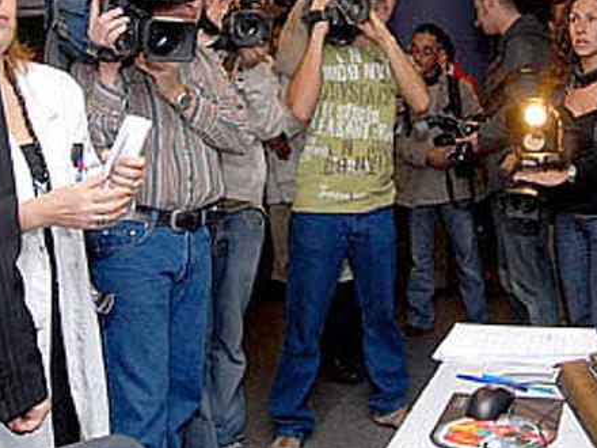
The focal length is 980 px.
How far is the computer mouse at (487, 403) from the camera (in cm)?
147.4
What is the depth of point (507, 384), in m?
1.657
